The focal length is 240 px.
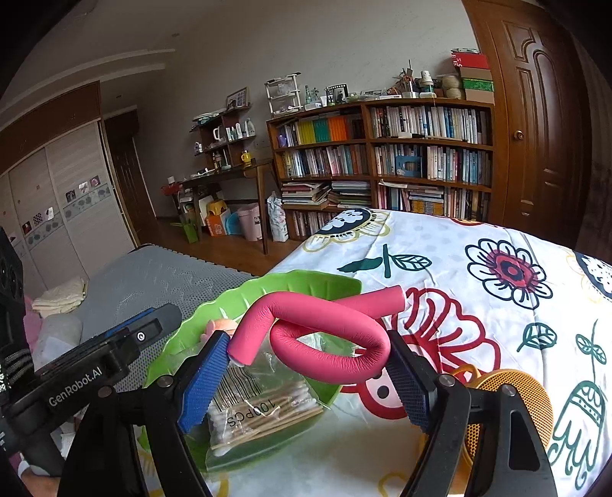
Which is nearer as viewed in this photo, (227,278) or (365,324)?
(365,324)

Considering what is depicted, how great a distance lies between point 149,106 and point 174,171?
148.5 centimetres

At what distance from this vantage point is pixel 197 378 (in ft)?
0.24

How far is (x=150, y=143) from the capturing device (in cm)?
303.3

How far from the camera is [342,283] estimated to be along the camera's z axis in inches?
9.47

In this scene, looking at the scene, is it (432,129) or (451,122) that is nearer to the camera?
(451,122)

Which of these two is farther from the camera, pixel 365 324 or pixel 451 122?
pixel 451 122

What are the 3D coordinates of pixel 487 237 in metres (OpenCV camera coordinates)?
(0.302, -0.053, 0.310)

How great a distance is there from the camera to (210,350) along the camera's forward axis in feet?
0.30

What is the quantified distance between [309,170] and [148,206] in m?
4.03

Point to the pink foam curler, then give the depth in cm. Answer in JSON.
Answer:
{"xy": [325, 325], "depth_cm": 10.5}

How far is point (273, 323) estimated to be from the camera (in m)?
0.11

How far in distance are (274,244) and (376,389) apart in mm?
1976

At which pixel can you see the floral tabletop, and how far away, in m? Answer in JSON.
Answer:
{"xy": [497, 237], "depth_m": 0.302}

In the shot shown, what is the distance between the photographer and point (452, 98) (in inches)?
33.90

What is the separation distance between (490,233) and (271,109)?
1808 mm

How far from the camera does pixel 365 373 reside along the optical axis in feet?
0.31

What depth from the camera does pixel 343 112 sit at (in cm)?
132.2

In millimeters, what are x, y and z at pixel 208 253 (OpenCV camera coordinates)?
(-988, -161, 2201)
